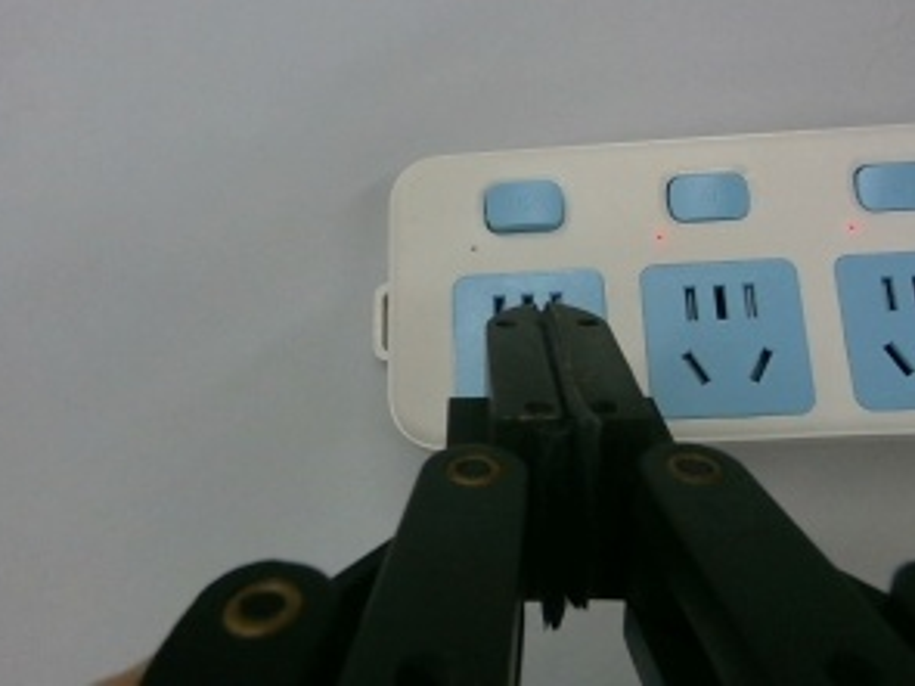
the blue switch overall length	2 cm
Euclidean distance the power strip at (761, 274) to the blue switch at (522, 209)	6 cm
